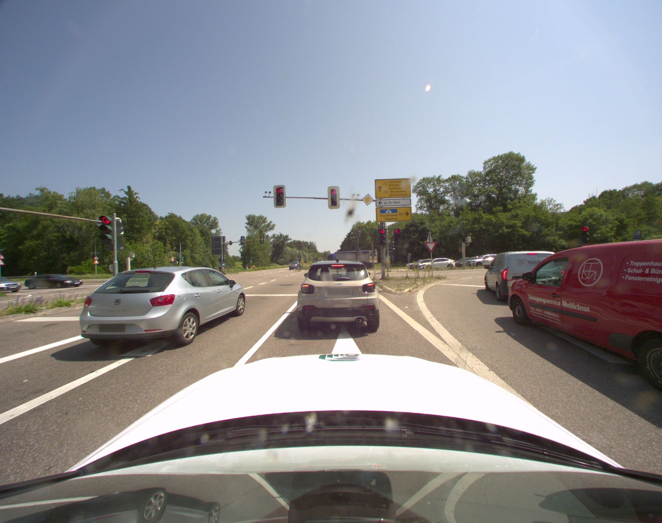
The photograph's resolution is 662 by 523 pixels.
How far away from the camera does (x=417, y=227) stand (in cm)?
5527

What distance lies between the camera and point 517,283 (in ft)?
19.3

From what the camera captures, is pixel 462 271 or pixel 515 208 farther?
pixel 515 208

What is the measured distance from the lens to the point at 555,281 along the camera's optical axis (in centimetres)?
462

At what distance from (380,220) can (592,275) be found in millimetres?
13353

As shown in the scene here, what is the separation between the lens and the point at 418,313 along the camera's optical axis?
23.2ft

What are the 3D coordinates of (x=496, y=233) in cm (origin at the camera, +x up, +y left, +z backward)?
(490, -2967, -4558)

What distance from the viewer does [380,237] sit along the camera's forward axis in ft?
209

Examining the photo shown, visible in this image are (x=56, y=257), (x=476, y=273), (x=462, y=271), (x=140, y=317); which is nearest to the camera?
(x=140, y=317)

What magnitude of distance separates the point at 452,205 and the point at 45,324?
80.4 meters

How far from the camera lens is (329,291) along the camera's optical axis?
5.08 m

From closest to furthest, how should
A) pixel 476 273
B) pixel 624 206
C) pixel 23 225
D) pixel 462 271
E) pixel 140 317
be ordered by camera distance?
1. pixel 140 317
2. pixel 476 273
3. pixel 462 271
4. pixel 624 206
5. pixel 23 225

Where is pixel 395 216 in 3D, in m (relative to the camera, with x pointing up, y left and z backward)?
(2.89, -4.05, -16.75)

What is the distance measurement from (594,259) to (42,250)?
9435 cm

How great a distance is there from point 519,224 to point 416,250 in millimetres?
18371

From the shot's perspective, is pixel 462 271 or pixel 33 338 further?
pixel 462 271

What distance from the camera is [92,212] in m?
58.3

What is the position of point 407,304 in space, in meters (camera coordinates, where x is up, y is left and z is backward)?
(-1.50, -2.47, -8.50)

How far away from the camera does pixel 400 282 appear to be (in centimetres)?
1512

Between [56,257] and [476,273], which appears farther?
[56,257]

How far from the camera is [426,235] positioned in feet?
175

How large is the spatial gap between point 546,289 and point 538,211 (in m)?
54.2

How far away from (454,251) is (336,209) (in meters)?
41.2
